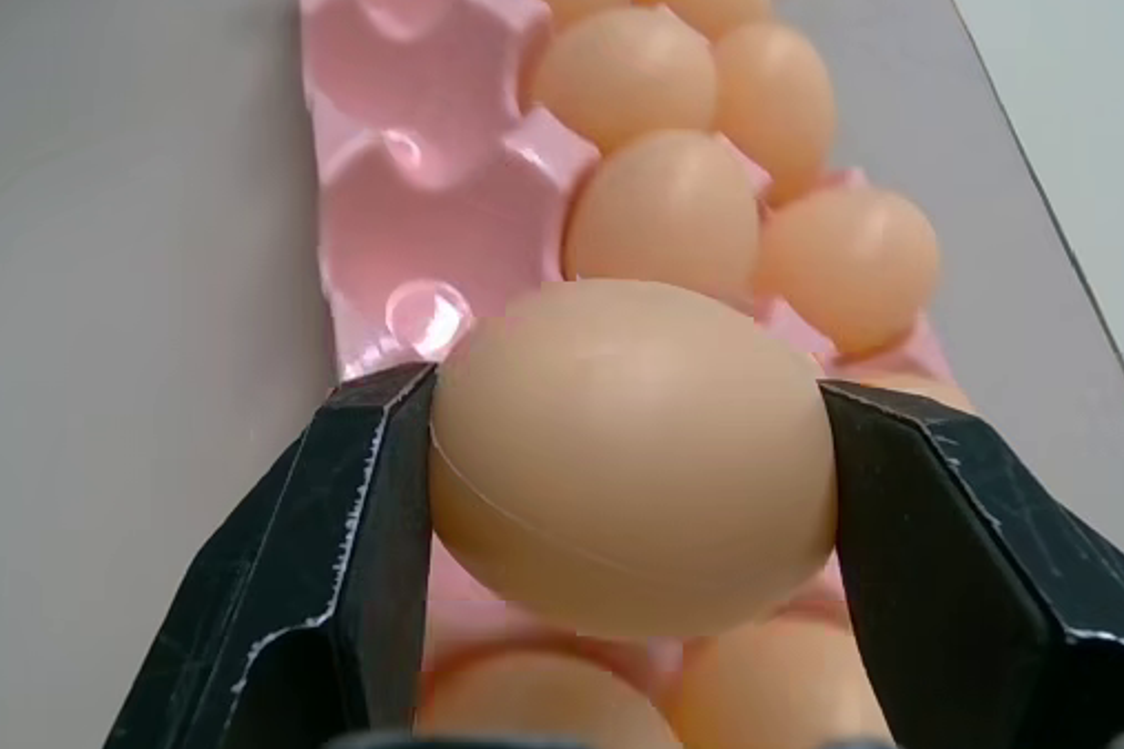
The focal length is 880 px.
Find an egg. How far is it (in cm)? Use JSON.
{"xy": [632, 486], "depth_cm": 8.5}
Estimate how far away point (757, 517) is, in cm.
8.8
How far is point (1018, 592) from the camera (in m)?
0.063
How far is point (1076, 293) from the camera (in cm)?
29.4
